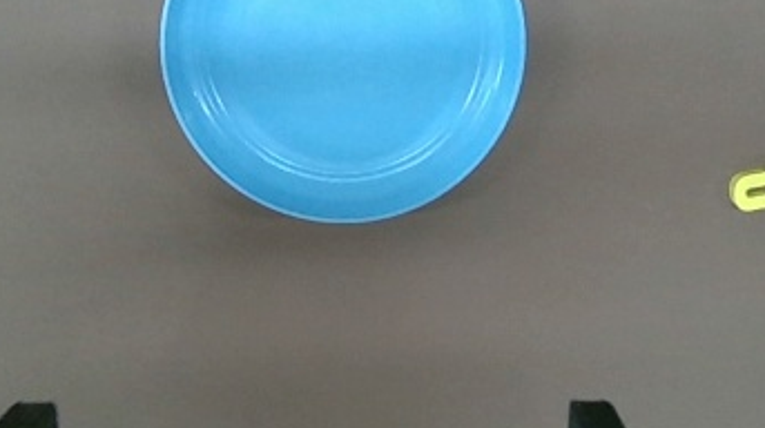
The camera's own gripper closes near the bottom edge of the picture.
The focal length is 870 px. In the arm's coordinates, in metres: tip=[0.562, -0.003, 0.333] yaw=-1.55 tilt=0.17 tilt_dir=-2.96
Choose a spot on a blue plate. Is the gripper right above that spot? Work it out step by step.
Blue plate: pixel (346, 34)
Spot straight below the gripper: (334, 55)
Offset right in the picture ≈ 0.008 m
Offset up in the picture ≈ 0.011 m
Picture right, in the arm's axes = (cos(yaw), sin(yaw)) = (cos(-1.55), sin(-1.55)) = (0.021, -1.000)
Picture up, in the arm's axes = (-sin(yaw), cos(yaw)) = (1.000, 0.021)
Move = offset right · picture right + offset up · picture up = 0.008 · (0.021, -1.000) + 0.011 · (1.000, 0.021) = (0.011, -0.008) m
Target = tip + move = (0.562, -0.003) + (0.011, -0.008) = (0.573, -0.011) m
Length of the move = √(0.011² + (-0.008)²) = 0.014 m
Lined up (within 0.02 m)? 0.014 < 0.02, so yes
